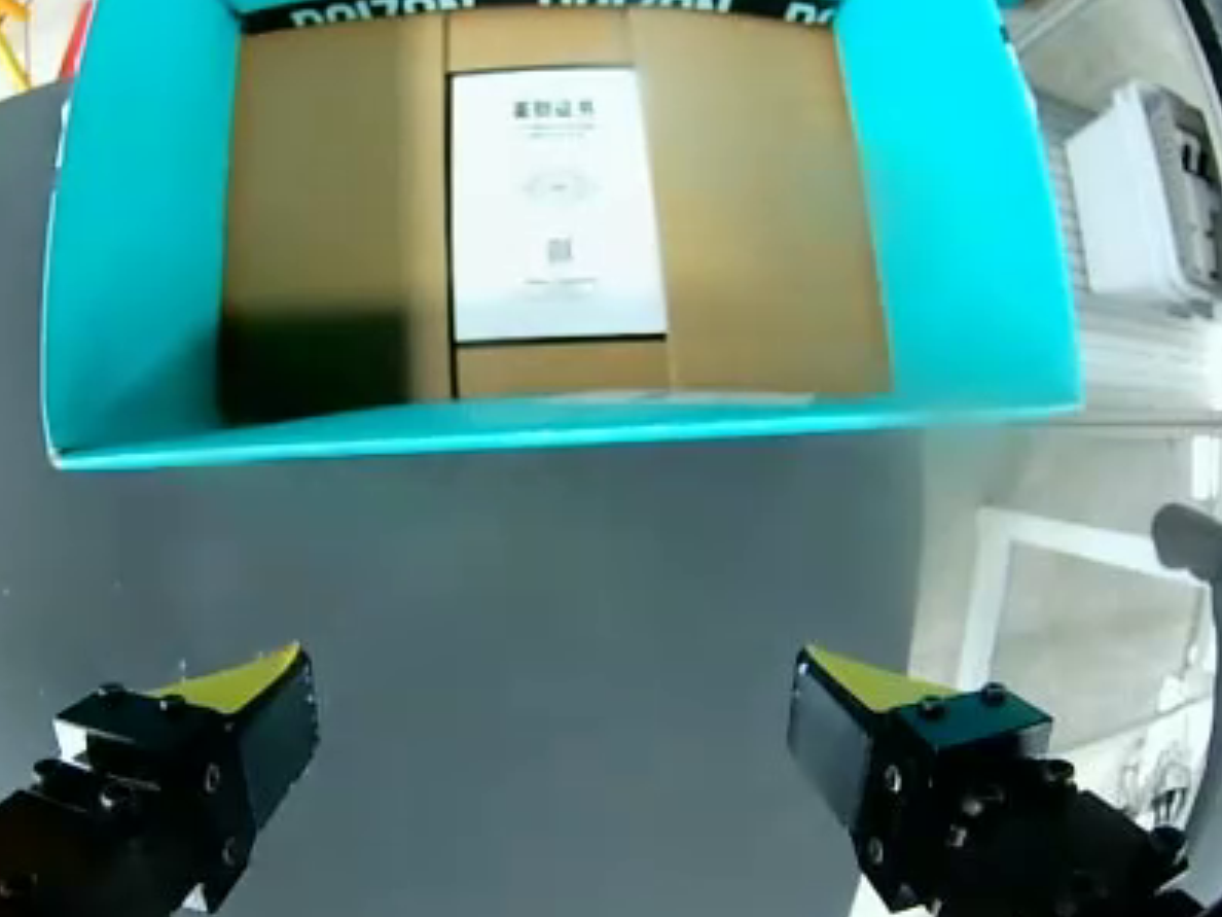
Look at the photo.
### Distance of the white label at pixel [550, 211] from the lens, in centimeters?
35 centimeters

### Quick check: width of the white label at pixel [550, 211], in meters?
0.11 meters

